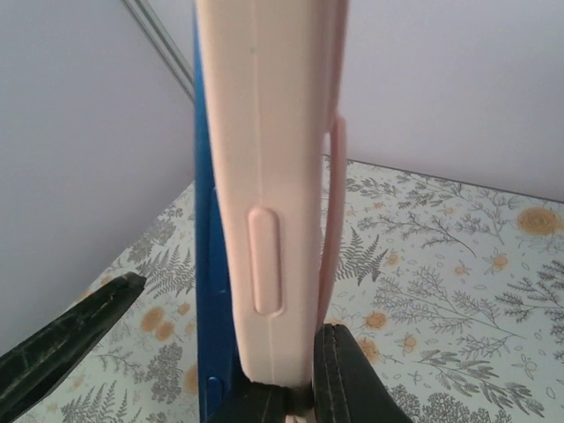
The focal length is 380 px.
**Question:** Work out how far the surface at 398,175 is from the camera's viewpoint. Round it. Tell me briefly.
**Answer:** Somewhere near 21 in.

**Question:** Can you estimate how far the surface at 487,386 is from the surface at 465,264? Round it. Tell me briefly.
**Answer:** Around 5 in.

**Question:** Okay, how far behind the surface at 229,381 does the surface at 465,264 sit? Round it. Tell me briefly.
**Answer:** Something like 13 in.

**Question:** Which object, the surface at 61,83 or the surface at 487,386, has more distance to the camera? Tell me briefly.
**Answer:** Probably the surface at 61,83.

